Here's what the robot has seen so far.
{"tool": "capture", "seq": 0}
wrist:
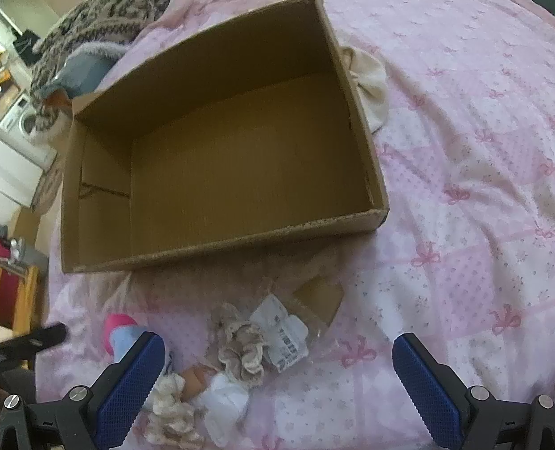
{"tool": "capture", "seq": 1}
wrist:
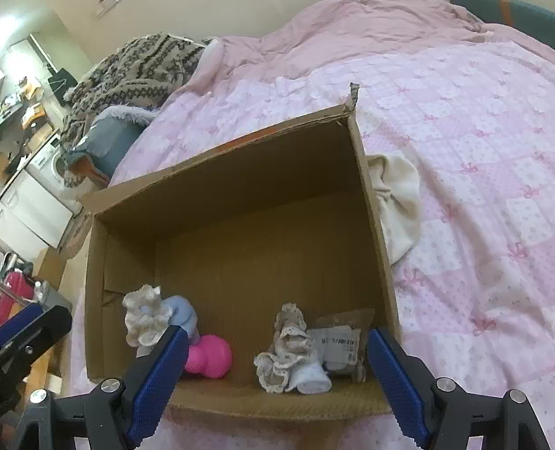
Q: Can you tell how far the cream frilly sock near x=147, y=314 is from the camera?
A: Maybe 8.1 inches.
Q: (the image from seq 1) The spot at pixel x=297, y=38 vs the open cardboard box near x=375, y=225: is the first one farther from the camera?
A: Yes.
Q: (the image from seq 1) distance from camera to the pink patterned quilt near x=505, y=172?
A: Roughly 10.1 inches.
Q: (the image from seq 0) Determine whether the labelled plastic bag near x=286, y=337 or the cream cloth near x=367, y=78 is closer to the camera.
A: The labelled plastic bag is closer to the camera.
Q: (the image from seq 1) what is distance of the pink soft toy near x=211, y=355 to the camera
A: About 9.3 inches.
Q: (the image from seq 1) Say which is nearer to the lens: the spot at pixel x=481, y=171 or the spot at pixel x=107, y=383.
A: The spot at pixel x=107, y=383 is closest.
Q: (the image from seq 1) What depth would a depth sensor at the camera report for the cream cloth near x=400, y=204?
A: 10.8 inches or so.
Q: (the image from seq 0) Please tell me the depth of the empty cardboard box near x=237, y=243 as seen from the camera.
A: Around 6.1 inches.
